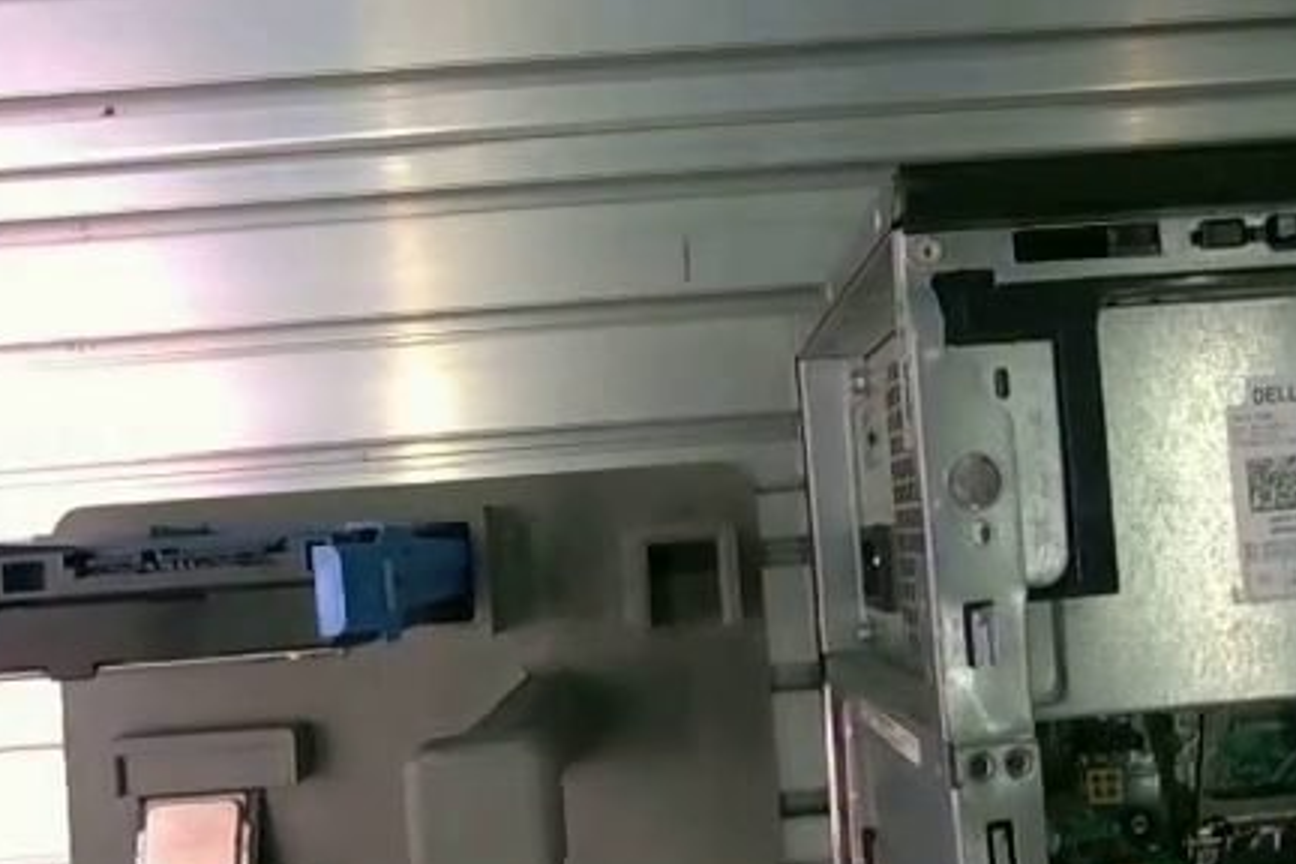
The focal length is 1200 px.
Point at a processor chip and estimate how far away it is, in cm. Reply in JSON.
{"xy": [196, 841], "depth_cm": 35.5}
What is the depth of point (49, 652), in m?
0.220
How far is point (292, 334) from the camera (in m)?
0.380
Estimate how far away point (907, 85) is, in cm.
38.8
